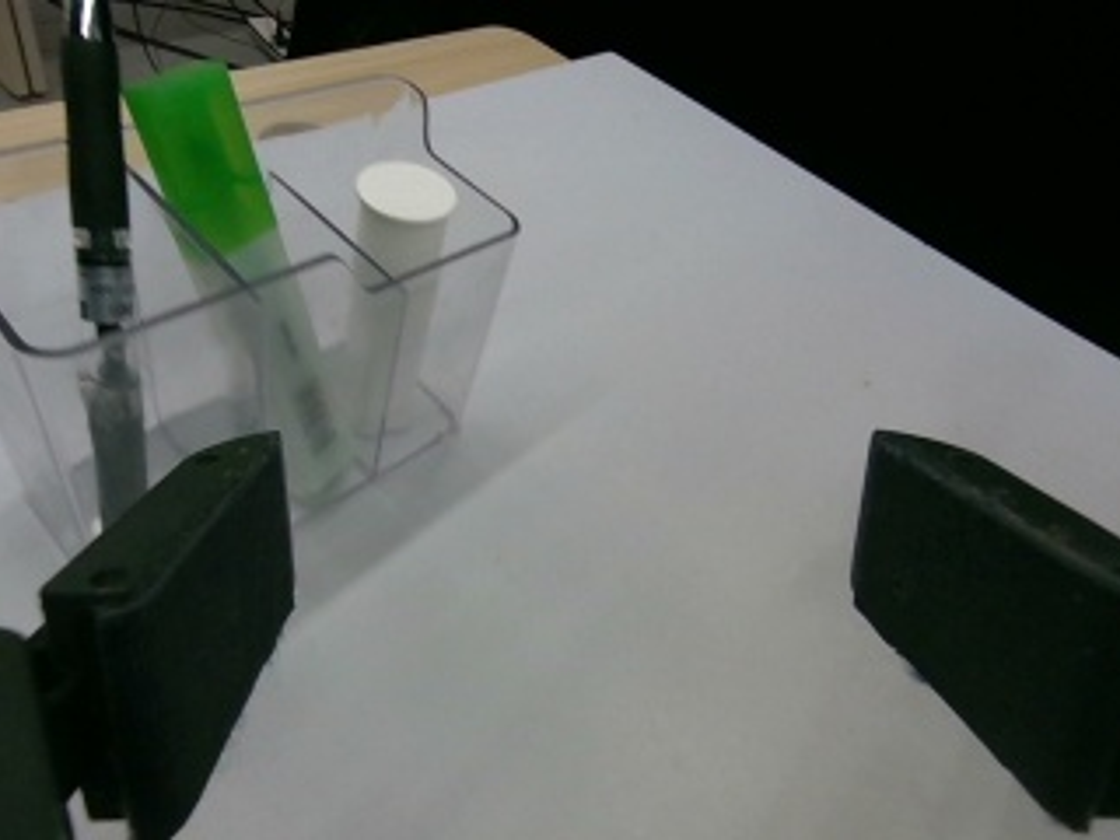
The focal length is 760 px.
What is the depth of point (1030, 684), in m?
0.070
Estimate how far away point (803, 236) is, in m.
0.425
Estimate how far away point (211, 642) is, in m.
0.074
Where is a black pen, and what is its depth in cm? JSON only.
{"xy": [89, 50], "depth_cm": 15.4}
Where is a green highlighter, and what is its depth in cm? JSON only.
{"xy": [183, 99], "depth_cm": 16.9}
